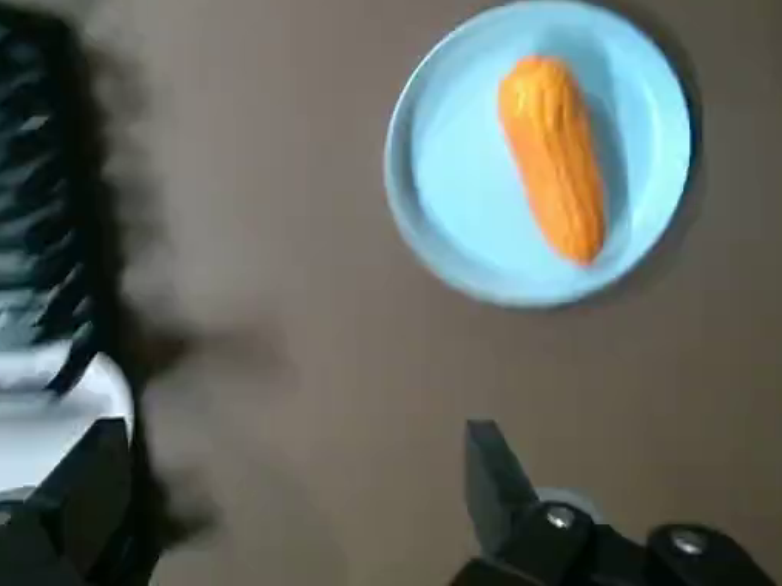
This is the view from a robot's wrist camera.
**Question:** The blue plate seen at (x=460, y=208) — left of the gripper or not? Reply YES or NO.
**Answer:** NO

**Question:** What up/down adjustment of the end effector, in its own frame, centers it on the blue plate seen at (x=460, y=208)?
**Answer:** Up: 3.3 centimeters

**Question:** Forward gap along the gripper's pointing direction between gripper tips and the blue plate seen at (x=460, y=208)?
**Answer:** Around 24.0 centimeters

